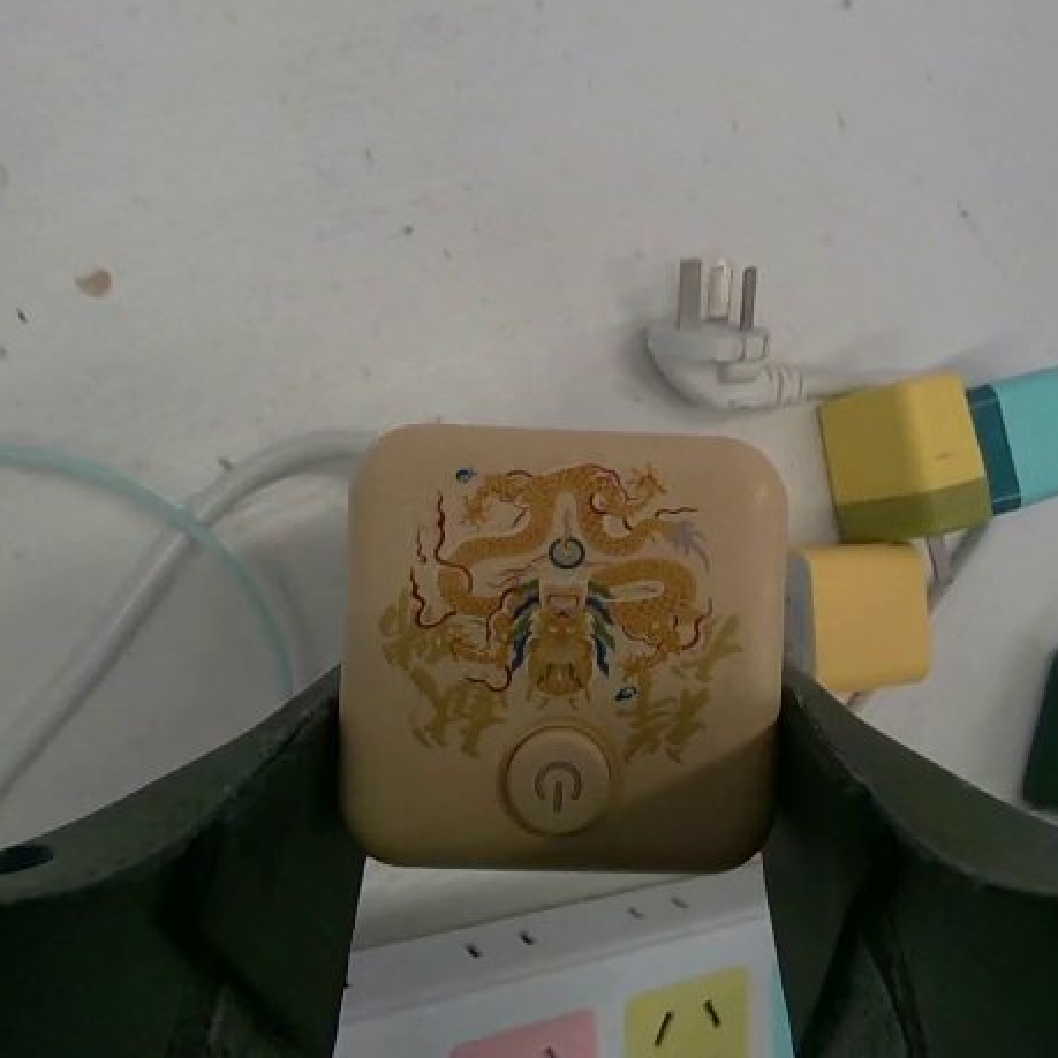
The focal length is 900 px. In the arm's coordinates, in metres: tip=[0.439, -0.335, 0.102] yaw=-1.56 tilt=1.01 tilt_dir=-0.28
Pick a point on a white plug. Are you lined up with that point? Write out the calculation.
White plug: pixel (715, 365)
Going straight down, the gripper lands at: (571, 660)
Offset right in the picture: about 0.068 m
Offset up in the picture: about 0.073 m
Picture right, in the arm's axes = (cos(yaw), sin(yaw)) = (cos(-1.56), sin(-1.56)) = (0.011, -1.000)
Picture up, in the arm's axes = (-sin(yaw), cos(yaw)) = (1.000, 0.011)
Move = offset right * picture right + offset up * picture up = 0.068 * (0.011, -1.000) + 0.073 * (1.000, 0.011) = (0.074, -0.067) m
New position = tip + move = (0.439, -0.335) + (0.074, -0.067) = (0.513, -0.402) m
Length of the move = sqrt(0.074^2 + (-0.067)^2) = 0.100 m
Lined up (within 0.02 m)? 0.100 >= 0.02, so no
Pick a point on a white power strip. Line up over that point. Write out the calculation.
White power strip: pixel (609, 964)
Going straight down, the gripper lands at: (571, 660)
Offset right in the picture: about 0.032 m
Offset up in the picture: about -0.072 m
Picture right, in the arm's axes = (cos(yaw), sin(yaw)) = (cos(-1.56), sin(-1.56)) = (0.011, -1.000)
Picture up, in the arm's axes = (-sin(yaw), cos(yaw)) = (1.000, 0.011)
Move = offset right * picture right + offset up * picture up = 0.032 * (0.011, -1.000) + (-0.072) * (1.000, 0.011) = (-0.072, -0.033) m
New position = tip + move = (0.439, -0.335) + (-0.072, -0.033) = (0.367, -0.368) m
Length of the move = sqrt((-0.072)^2 + (-0.033)^2) = 0.079 m
Lined up before the move (within 0.02 m)? 0.079 >= 0.02, so no
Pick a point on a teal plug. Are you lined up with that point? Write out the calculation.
Teal plug: pixel (1033, 425)
Going straight down, the gripper lands at: (571, 660)
Offset right in the picture: about 0.178 m
Offset up in the picture: about 0.065 m
Picture right, in the arm's axes = (cos(yaw), sin(yaw)) = (cos(-1.56), sin(-1.56)) = (0.011, -1.000)
Picture up, in the arm's axes = (-sin(yaw), cos(yaw)) = (1.000, 0.011)
Move = offset right * picture right + offset up * picture up = 0.178 * (0.011, -1.000) + 0.065 * (1.000, 0.011) = (0.067, -0.177) m
New position = tip + move = (0.439, -0.335) + (0.067, -0.177) = (0.506, -0.512) m
Length of the move = sqrt(0.067^2 + (-0.177)^2) = 0.189 m
Lined up (within 0.02 m)? 0.189 >= 0.02, so no
